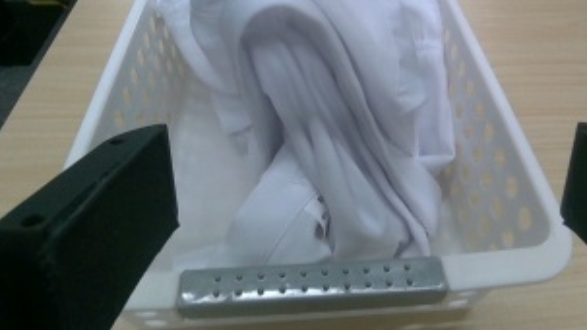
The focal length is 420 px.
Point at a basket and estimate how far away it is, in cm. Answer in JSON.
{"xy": [500, 169], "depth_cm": 17.5}
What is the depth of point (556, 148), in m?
0.262
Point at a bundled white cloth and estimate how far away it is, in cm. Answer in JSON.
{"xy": [314, 53], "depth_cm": 16.1}
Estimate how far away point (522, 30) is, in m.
0.349
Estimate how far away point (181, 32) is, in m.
0.223
